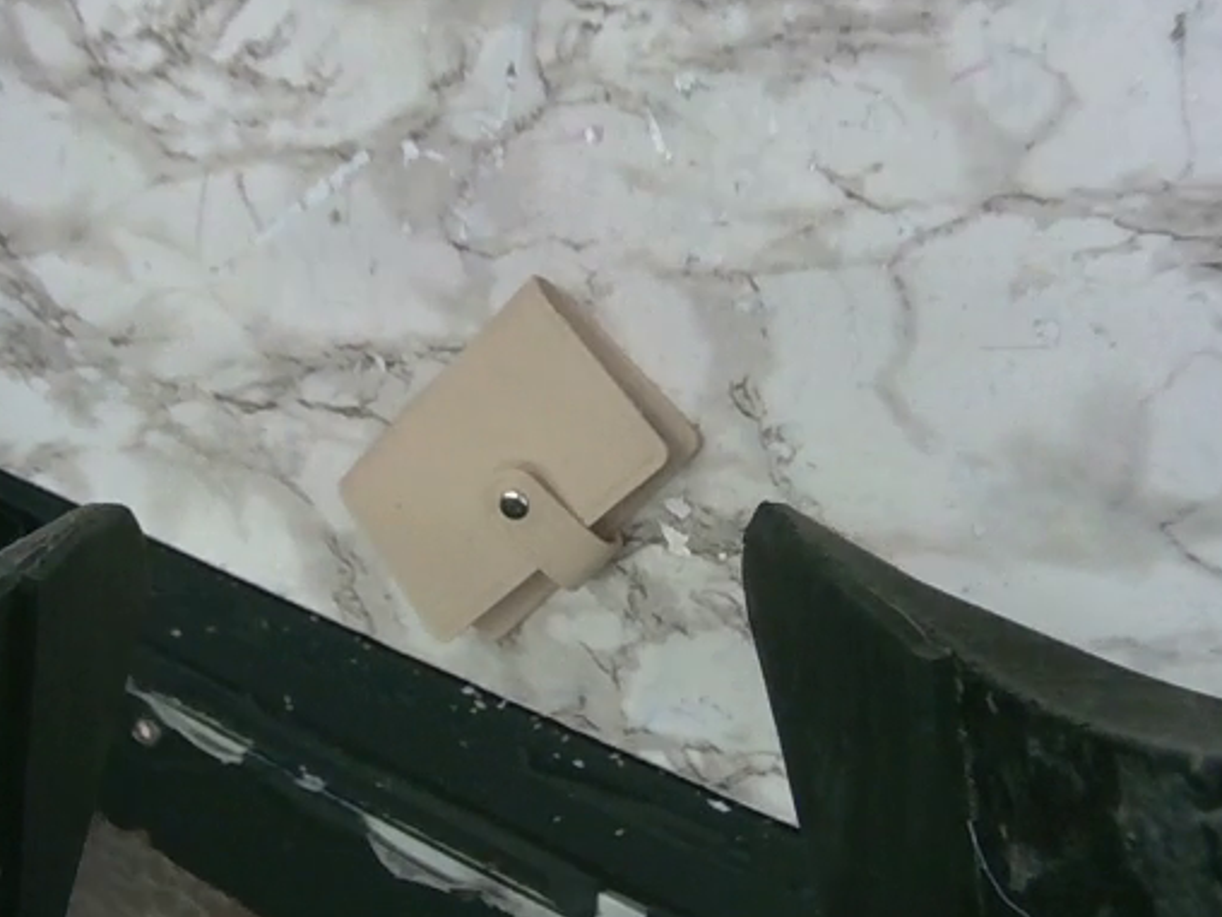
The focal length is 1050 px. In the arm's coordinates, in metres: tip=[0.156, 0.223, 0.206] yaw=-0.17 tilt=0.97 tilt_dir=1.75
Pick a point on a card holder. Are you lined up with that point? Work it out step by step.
Card holder: at (494, 492)
Going straight down, the gripper lands at: (748, 465)
Gap right in the image ≈ -0.075 m
Gap up in the image ≈ -0.008 m
Image right, in the arm's axes = (cos(yaw), sin(yaw)) = (cos(-0.17), sin(-0.17)) = (0.986, -0.169)
Image up, in the arm's axes = (-sin(yaw), cos(yaw)) = (0.169, 0.986)
Move = gap right × image right + gap up × image up = -0.075 × (0.986, -0.169) + (-0.008) × (0.169, 0.986) = (-0.075, 0.005) m
New position = tip + move = (0.156, 0.223) + (-0.075, 0.005) = (0.081, 0.228) m
Length of the move = √((-0.075)² + 0.005²) = 0.075 m
Lined up (within 0.02 m)? 0.075 ≥ 0.02, so no
